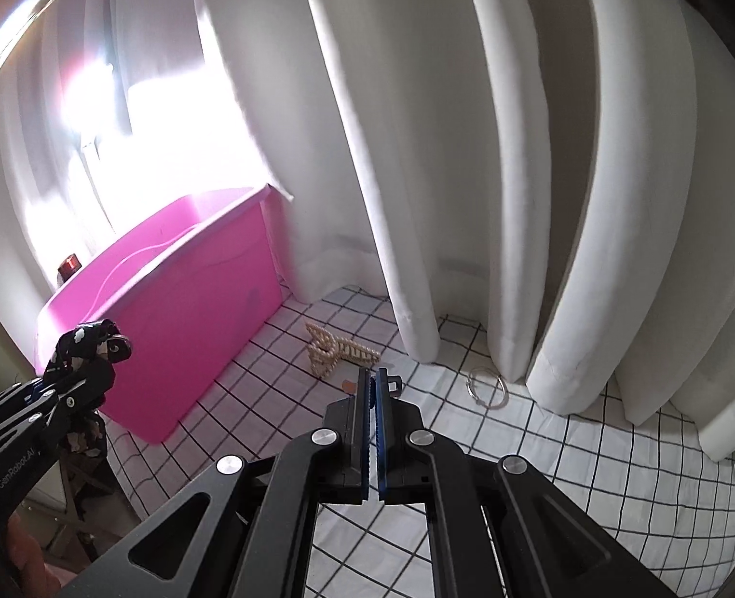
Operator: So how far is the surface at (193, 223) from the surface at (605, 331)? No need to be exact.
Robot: Best guess: 59 cm.
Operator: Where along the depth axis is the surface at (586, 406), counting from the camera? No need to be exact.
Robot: Around 24 cm.
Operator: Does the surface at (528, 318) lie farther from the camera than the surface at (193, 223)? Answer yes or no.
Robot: No.
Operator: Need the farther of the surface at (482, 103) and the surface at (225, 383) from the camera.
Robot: The farther one is the surface at (225, 383).
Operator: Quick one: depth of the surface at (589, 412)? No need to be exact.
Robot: About 24 cm from the camera.
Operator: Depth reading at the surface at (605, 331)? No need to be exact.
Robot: 16 cm from the camera.
